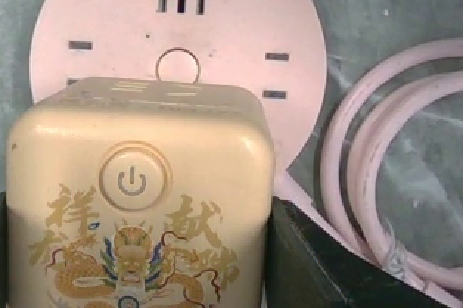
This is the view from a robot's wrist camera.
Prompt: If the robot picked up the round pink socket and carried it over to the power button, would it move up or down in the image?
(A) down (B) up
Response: (A)

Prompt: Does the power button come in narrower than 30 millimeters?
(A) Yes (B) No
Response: (A)

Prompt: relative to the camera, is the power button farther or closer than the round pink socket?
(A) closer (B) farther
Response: (A)

